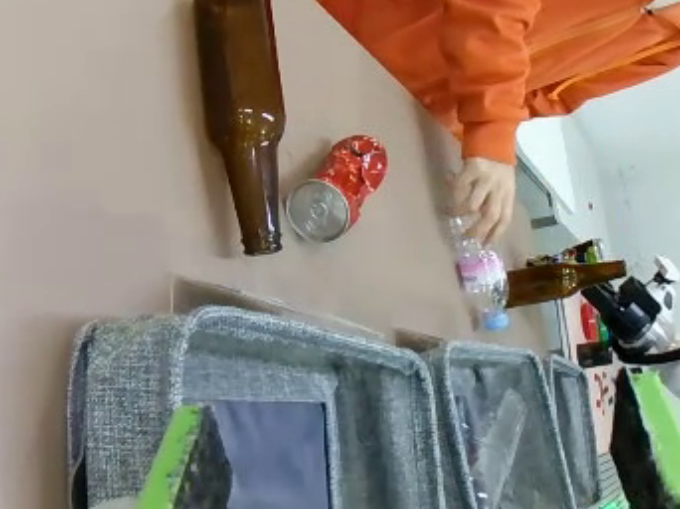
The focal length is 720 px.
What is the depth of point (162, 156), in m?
0.43
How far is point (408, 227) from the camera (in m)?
0.77
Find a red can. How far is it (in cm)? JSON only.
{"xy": [335, 185], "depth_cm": 53.5}
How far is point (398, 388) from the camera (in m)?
0.54
